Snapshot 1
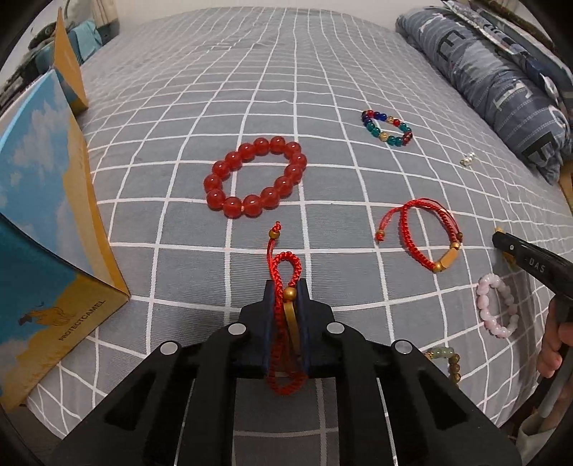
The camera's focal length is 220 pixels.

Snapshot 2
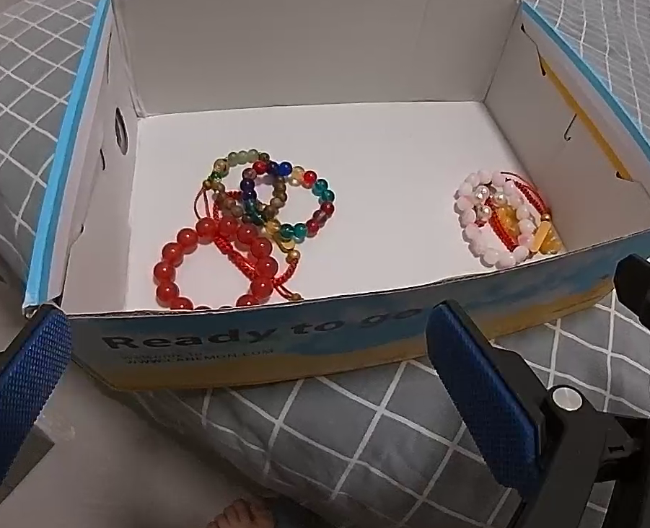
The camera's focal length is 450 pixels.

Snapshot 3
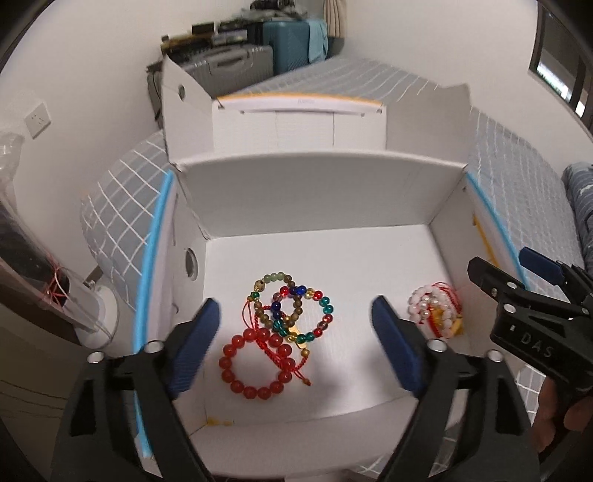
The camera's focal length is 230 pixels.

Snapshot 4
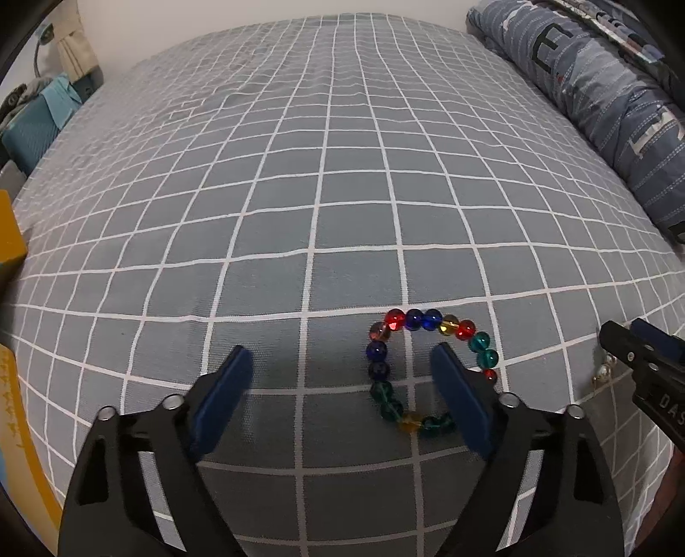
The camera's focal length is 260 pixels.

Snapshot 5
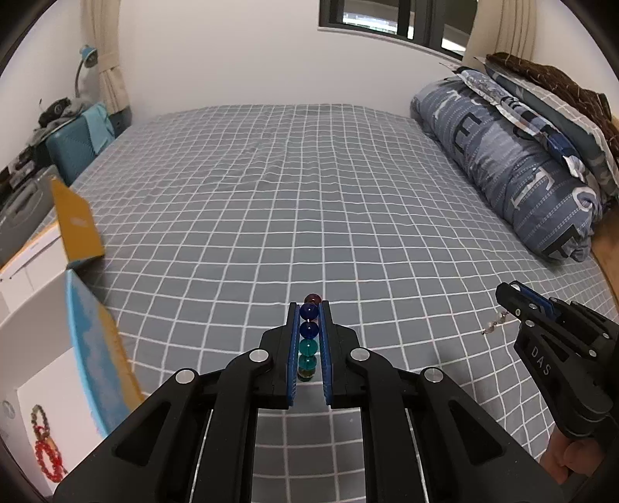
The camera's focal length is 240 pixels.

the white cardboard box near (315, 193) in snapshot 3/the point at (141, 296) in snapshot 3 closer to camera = the point at (141, 296) in snapshot 3
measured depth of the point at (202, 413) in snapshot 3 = 16 centimetres
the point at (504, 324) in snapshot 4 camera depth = 12 centimetres
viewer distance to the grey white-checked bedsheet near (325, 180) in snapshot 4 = 18 centimetres
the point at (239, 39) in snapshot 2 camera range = 29 centimetres
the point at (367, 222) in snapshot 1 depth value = 15 centimetres
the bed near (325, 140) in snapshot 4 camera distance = 21 centimetres
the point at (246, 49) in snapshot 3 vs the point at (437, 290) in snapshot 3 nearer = the point at (437, 290) in snapshot 3
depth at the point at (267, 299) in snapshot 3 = 24 centimetres
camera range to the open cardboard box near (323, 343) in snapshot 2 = 19 centimetres
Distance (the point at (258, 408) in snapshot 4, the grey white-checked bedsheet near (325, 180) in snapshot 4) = 15 centimetres
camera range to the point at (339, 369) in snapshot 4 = 11 centimetres
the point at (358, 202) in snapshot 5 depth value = 51 centimetres
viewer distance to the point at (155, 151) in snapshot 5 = 67 centimetres
